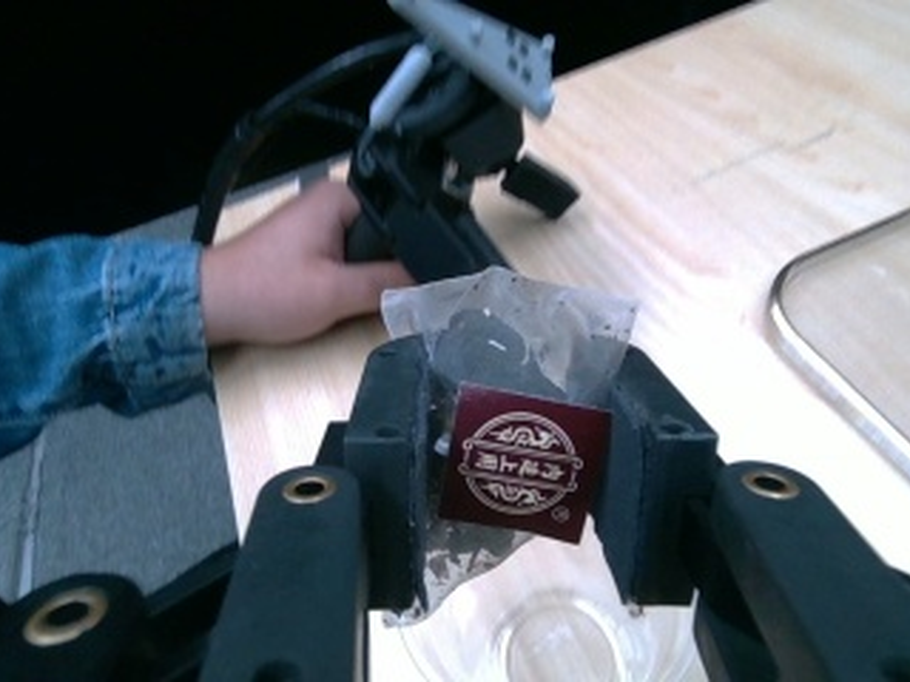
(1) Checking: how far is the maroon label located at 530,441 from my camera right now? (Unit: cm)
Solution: Approximately 8.8 cm
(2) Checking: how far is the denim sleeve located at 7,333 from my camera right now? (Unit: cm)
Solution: Approximately 26.7 cm
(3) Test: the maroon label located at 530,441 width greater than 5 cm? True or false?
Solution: False
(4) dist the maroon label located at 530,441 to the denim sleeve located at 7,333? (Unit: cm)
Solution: Approximately 27.2 cm
